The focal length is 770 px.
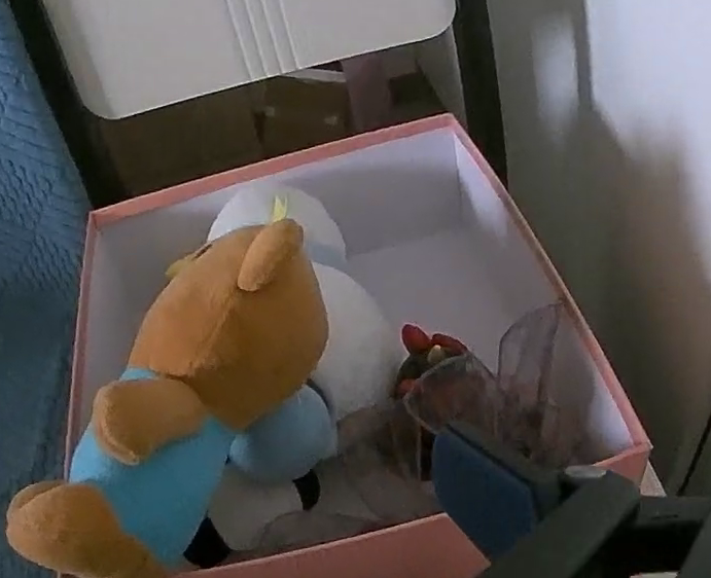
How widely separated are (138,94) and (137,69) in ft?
0.063

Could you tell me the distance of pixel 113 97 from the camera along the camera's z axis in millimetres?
523

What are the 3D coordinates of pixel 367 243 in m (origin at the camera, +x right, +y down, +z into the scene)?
(0.010, -0.037, 0.624)

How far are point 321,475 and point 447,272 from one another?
9.12 inches

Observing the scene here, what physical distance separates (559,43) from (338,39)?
25.7cm

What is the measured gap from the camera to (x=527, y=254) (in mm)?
484

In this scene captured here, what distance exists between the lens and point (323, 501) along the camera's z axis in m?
0.427

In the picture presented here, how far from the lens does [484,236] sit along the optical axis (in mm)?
573

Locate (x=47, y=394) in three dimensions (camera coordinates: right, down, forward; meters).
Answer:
(-0.248, 0.087, 0.580)

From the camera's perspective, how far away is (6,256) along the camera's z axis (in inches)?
23.09

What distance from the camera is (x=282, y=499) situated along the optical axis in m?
0.426

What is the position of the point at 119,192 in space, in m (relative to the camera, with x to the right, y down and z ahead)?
(-0.186, -0.077, 0.583)

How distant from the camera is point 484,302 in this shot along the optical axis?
1.900ft

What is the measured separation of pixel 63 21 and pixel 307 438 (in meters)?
0.330

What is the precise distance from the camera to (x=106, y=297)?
1.760 ft

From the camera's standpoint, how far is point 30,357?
0.615m
